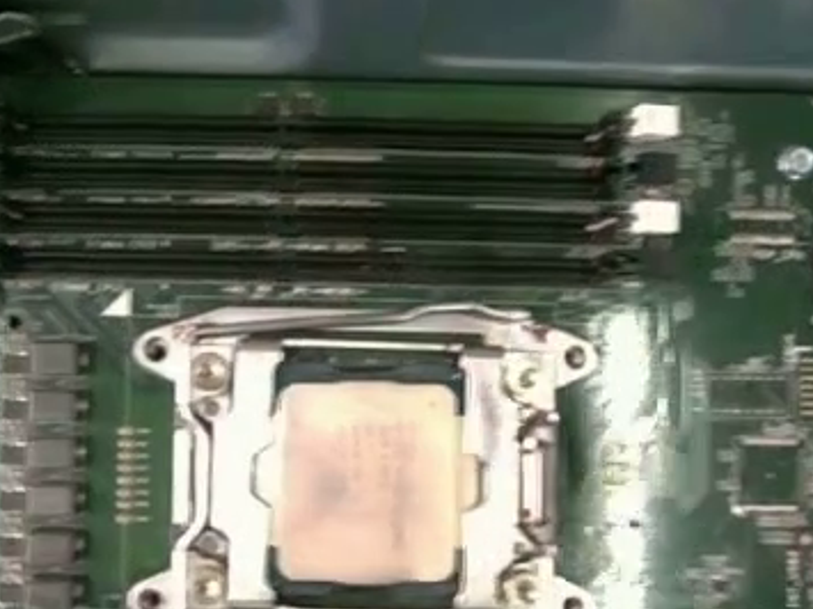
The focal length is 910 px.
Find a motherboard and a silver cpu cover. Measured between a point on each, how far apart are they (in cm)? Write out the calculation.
Motherboard: at (129, 408), depth ≈ 20.3 cm
Silver cpu cover: at (367, 477), depth ≈ 19.5 cm
Difference across the image ≈ 5.4 cm
Depth difference = 20.3 - 19.5 = 0.8 cm
Straight-line distance = √(difference across the image² + depth difference²) = √(5.4² + 0.8²) = 5.5 cm
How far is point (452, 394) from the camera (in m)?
0.198
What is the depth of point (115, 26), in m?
0.191
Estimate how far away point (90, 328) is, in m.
0.204
